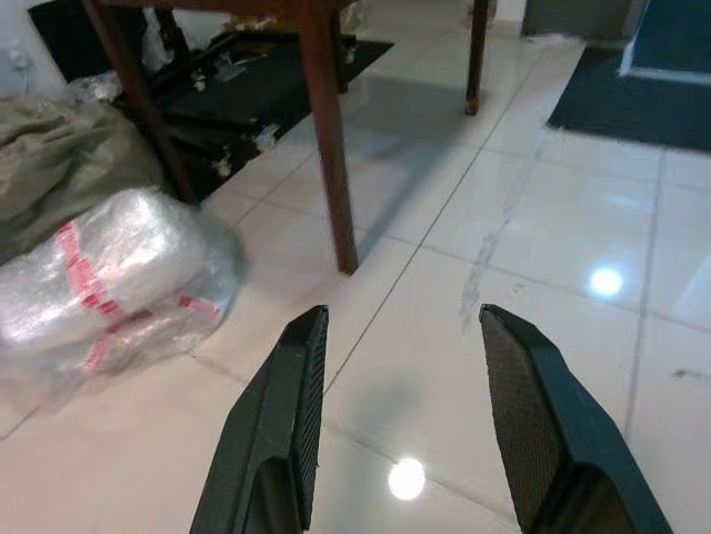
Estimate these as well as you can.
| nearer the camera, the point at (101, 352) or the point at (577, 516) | The point at (577, 516). |
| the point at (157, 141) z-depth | 120.5 cm. |
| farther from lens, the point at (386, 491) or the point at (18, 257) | The point at (18, 257). |
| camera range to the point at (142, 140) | 113.7 cm. |
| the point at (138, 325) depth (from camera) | 98.0 cm. |
